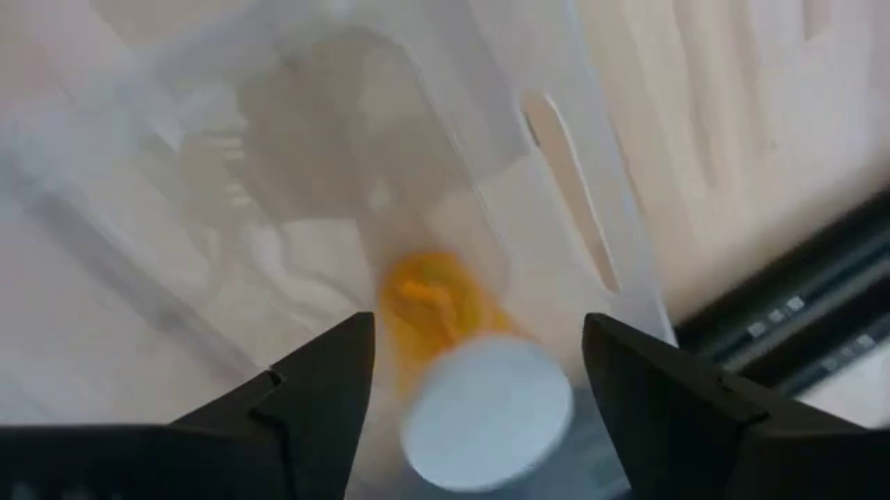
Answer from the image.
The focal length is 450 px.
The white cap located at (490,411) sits 2.1 centimetres from the gripper's fingertips.
